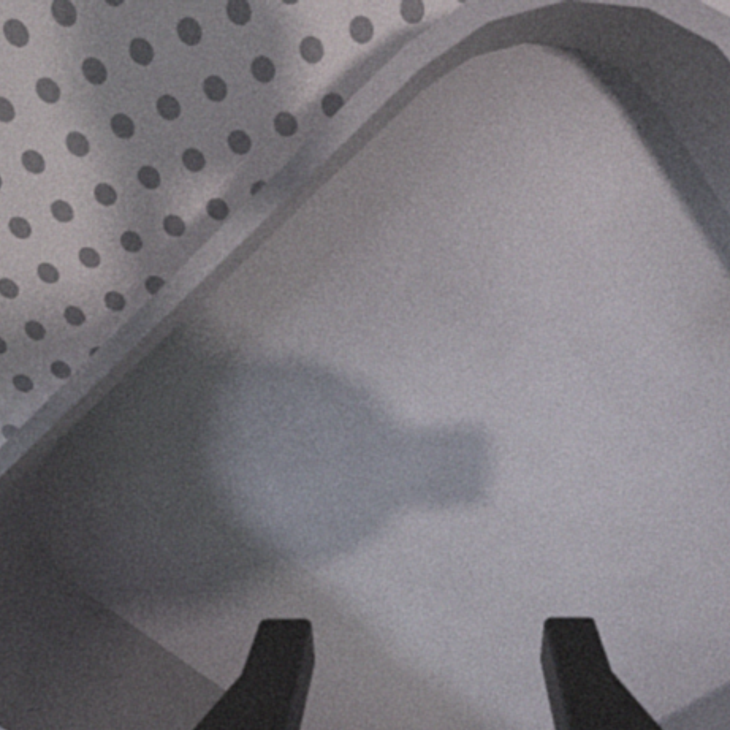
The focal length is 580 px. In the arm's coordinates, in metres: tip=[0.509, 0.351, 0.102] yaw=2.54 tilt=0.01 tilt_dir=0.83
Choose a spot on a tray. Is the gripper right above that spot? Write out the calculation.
Tray: at (491, 431)
Spot straight below the gripper: (429, 456)
Error right in the image: about 0.017 m
Error up in the image: about 0.008 m
Image right, in the arm's axes = (cos(yaw), sin(yaw)) = (cos(2.54), sin(2.54)) = (-0.824, 0.566)
Image up, in the arm's axes = (-sin(yaw), cos(yaw)) = (-0.566, -0.824)
Move = error right * image right + error up * image up = 0.017 * (-0.824, 0.566) + 0.008 * (-0.566, -0.824) = (-0.019, 0.003) m
Target = tip + move = (0.509, 0.351) + (-0.019, 0.003) = (0.490, 0.354) m
Distance to move = sqrt((-0.019)^2 + 0.003^2) = 0.019 m
Lined up (within 0.02 m)? 0.019 < 0.02, so yes
